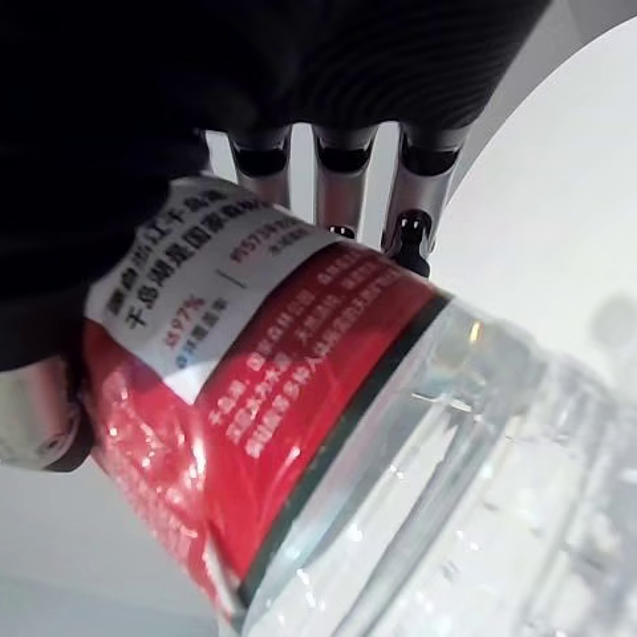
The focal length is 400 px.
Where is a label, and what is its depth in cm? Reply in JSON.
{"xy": [230, 394], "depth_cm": 6.3}
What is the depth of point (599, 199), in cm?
33.0
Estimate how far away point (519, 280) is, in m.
0.42
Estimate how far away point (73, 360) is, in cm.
7.2
